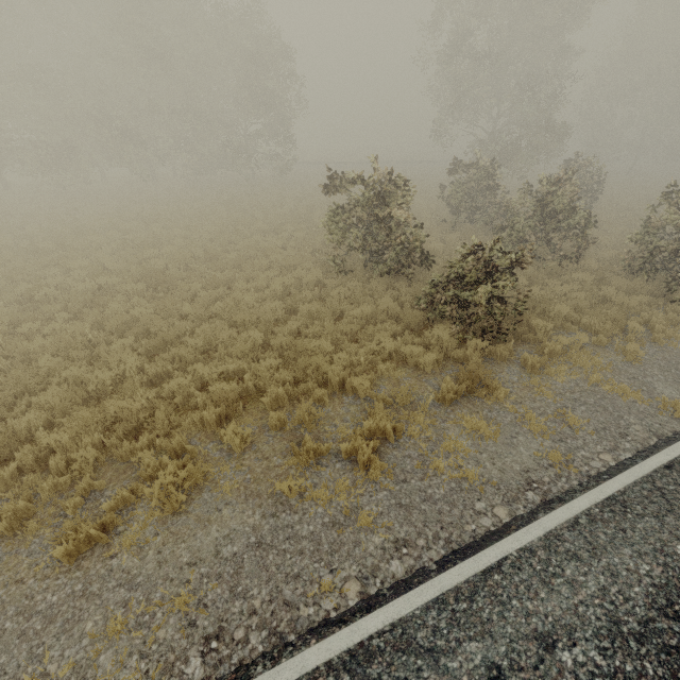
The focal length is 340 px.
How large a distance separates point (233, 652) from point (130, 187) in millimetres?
31211

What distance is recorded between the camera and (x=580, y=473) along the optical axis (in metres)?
5.37

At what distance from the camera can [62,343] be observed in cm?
764

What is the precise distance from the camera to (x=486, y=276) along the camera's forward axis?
8.02 metres

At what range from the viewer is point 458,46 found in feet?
74.4

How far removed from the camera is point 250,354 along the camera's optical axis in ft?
25.7

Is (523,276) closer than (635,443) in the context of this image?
No

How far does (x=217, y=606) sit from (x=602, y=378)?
321 inches

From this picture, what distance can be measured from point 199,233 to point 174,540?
50.7 ft

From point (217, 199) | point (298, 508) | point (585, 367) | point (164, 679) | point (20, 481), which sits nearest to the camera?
point (164, 679)

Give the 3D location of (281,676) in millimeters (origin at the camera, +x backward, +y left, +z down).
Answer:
(-3258, 565, 3222)

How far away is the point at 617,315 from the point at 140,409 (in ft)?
38.2

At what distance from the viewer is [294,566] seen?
4211mm

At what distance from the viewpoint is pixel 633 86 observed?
33.3 metres

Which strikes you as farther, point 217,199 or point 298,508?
point 217,199

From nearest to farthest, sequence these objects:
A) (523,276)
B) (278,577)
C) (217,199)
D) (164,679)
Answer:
(164,679)
(278,577)
(523,276)
(217,199)

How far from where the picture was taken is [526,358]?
7773 millimetres

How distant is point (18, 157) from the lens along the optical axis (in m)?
22.1

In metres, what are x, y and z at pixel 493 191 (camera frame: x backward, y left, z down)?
(-16.08, -7.26, -7.01)

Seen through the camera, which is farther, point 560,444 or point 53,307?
point 53,307
